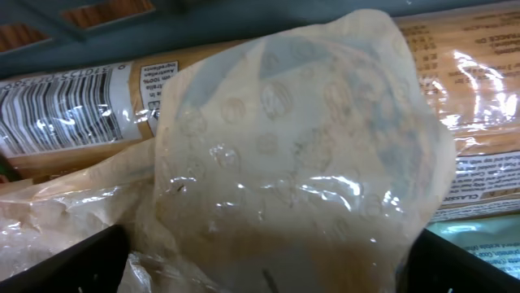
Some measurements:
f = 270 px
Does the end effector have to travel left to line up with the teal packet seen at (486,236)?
No.

